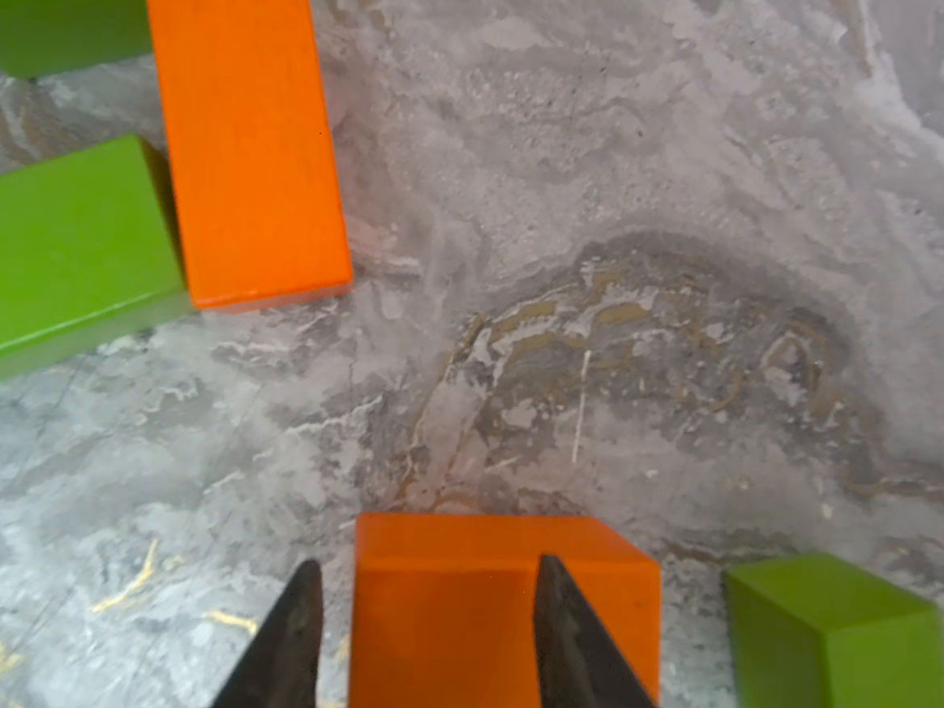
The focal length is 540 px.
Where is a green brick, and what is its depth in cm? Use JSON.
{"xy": [835, 641], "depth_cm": 10.8}
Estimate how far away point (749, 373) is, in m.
0.144
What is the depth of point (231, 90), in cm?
10.3
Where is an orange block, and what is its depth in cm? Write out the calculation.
Position in the image: (251, 154)
Edges: (168, 147), (327, 124)
Apparent span = sqrt((327 - 168)^2 + (147 - 124)^2) = 161 px
True span ≈ 2.9 cm
Distance = focal length * true span / apparent span = 540 * 2.9 / 161 = 9.7 cm
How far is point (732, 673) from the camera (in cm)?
13.6
